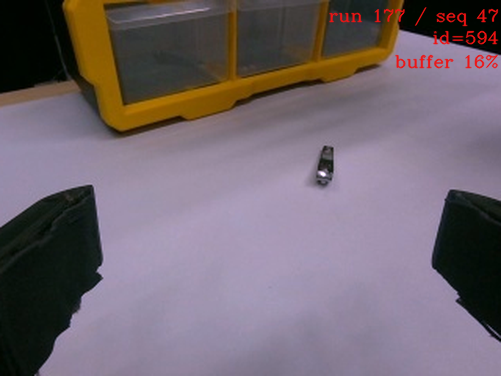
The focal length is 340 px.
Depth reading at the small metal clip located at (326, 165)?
roughly 26.7 cm
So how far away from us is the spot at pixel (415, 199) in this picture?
roughly 25.6 cm
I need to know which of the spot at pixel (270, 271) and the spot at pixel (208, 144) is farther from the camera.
the spot at pixel (208, 144)
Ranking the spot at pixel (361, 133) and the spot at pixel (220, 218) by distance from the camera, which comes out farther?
the spot at pixel (361, 133)
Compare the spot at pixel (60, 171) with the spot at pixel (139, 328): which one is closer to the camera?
the spot at pixel (139, 328)
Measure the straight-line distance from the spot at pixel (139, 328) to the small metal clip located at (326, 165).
roughly 17.5 cm
